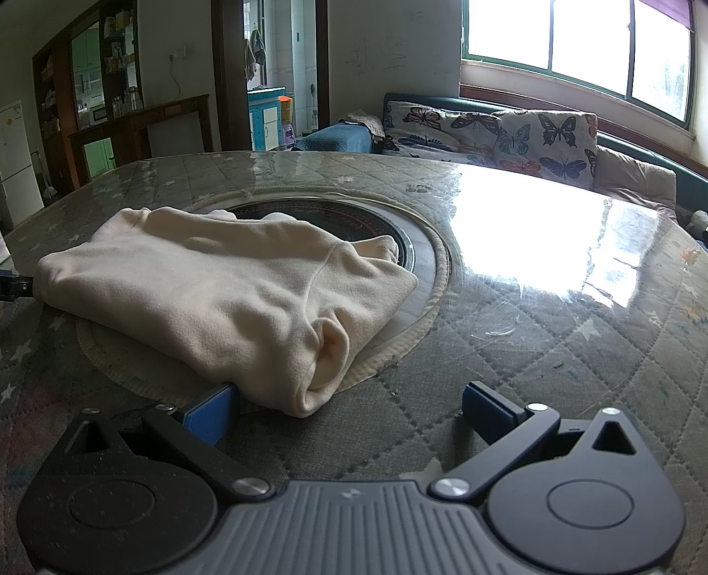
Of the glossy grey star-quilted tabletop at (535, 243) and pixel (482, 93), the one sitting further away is pixel (482, 93).
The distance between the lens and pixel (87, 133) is 1.62 meters.
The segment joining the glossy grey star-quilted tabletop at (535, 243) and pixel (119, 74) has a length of 3.56 meters.
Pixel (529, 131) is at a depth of 1.44 meters.
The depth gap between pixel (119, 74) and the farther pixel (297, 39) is 1.19 meters.
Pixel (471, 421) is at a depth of 0.13 meters.
